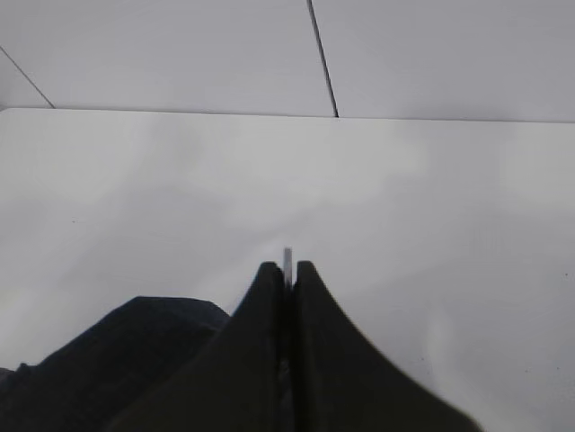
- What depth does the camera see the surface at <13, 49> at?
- 0.587m from the camera.
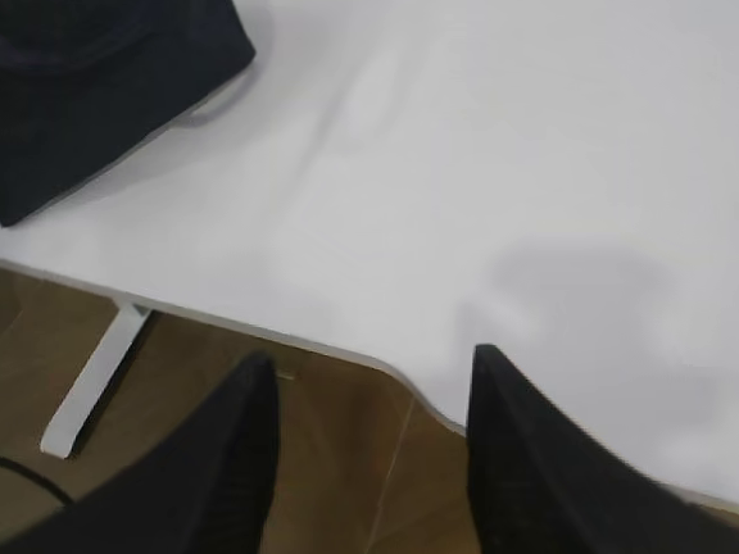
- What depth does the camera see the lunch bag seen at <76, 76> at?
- 0.396m from the camera.
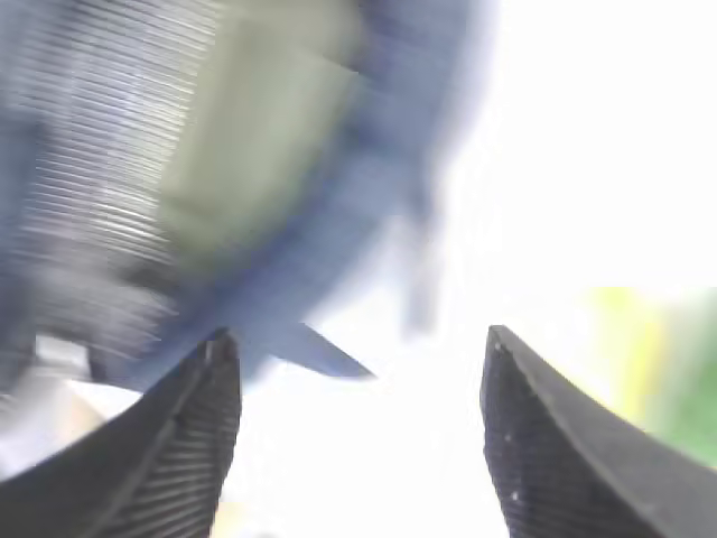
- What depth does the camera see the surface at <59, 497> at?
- 0.063m from the camera.
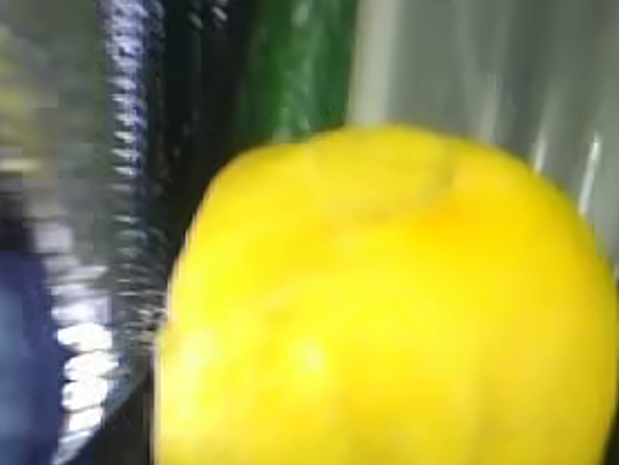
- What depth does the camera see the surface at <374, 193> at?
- 0.093m from the camera.
